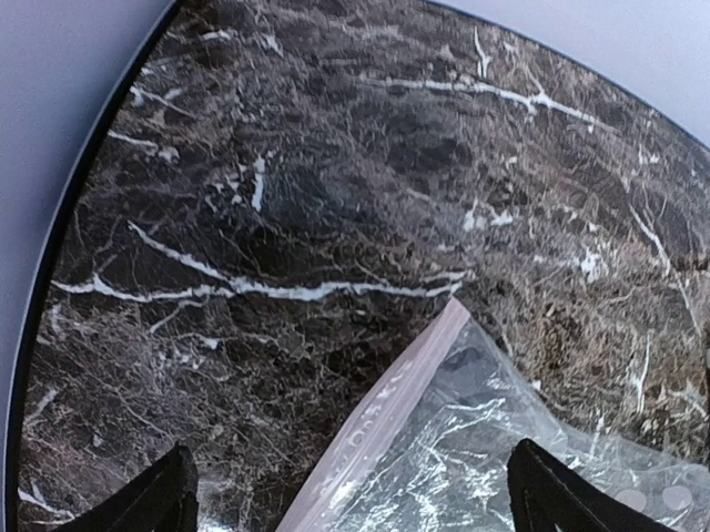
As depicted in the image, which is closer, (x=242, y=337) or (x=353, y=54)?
(x=242, y=337)

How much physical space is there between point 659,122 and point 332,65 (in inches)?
16.11

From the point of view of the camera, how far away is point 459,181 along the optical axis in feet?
0.877

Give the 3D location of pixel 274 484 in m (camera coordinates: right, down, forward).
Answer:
(-0.043, 0.132, 0.203)

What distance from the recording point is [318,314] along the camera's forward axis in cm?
23.1

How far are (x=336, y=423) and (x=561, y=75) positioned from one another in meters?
0.390

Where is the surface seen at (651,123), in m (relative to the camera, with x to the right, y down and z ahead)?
(0.371, -0.174, 0.334)

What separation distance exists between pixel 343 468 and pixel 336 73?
27.6cm

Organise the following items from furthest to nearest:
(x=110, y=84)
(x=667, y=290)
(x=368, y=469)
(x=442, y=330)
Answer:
(x=667, y=290)
(x=110, y=84)
(x=442, y=330)
(x=368, y=469)

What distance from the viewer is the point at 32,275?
8.11 inches

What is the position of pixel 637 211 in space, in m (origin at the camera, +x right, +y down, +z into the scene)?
(0.285, -0.055, 0.293)

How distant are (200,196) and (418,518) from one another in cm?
25.3

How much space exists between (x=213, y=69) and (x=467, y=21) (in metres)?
0.253

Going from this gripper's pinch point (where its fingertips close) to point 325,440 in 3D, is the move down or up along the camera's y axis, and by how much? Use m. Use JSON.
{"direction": "down", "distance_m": 0.050}

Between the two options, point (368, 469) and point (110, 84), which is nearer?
point (368, 469)

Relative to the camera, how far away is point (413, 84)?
28.4cm

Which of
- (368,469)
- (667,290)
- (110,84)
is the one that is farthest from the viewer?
(667,290)

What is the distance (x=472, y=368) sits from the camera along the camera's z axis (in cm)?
23.1

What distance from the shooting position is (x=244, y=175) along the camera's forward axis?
24.6cm

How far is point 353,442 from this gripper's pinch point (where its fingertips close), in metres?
0.100

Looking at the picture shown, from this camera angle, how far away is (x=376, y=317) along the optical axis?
0.235 metres

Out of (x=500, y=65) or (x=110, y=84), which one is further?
(x=500, y=65)

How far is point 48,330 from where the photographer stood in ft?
0.661

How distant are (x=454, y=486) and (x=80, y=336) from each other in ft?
0.856

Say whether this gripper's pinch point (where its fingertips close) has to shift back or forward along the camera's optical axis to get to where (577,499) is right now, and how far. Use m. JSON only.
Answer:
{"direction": "back", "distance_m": 0.034}

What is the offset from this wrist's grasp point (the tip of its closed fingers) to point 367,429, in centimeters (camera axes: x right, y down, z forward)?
(0.9, 3.1, 9.5)

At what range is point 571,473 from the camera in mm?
67
